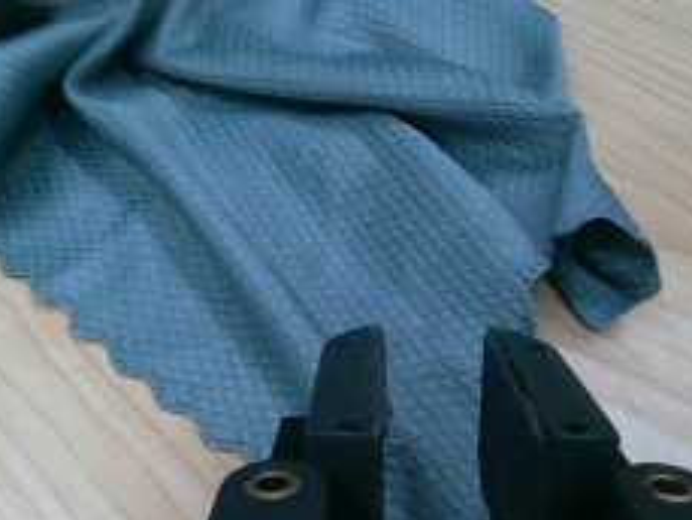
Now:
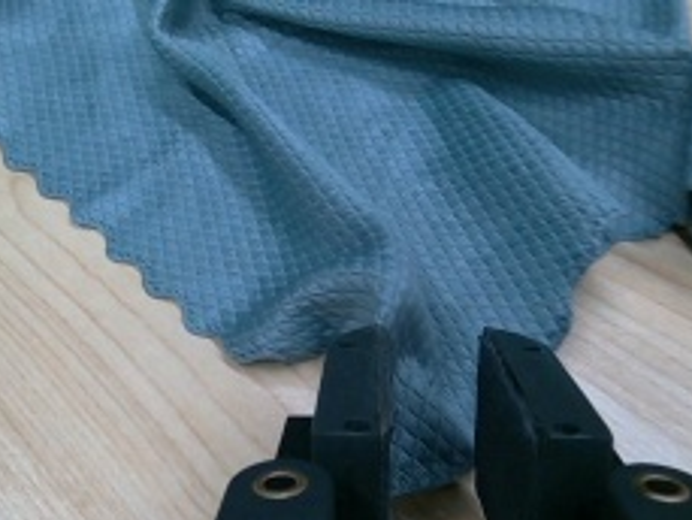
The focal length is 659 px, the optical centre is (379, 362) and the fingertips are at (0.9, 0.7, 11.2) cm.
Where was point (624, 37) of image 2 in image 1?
[508, 98]
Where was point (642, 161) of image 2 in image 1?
[517, 210]
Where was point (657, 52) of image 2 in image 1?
[539, 114]
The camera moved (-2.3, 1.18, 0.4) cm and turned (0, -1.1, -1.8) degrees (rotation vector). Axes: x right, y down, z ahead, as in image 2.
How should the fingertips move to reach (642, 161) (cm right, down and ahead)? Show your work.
Same point in image 1: (517, 210)
Lens distortion: small
With the camera's turn undone = (517, 210) rotated by (0, 1.1, 1.8) degrees = (535, 214)
Disparity in x = 535 - 642 = -107 px
Pixels from centre = 535 - 379 = 156 px
Depth = (focal length * move right - pixels from centre * move ahead) / disparity = (659 * (-2.3) - 156 * 0.4) / (-107) = (-1515.7 - 62.4) / (-107) = -1578.1 / (-107) = 14.7 cm
Right of the camera = (x - centre x) * depth / focal length = (642 - 379) * 14.7 / 659 = 5.9 cm
Down from the camera = (y - centre y) * depth / focal length = (161 - 362) * 14.7 / 659 = -4.5 cm
From the fingertips = (right, down, depth) - fingertips = (5.9, -4.5, 14.7) - (0.9, 0.7, 11.2) = (5.0, -5.2, 3.5) cm
Is that point where the fingertips would close? no
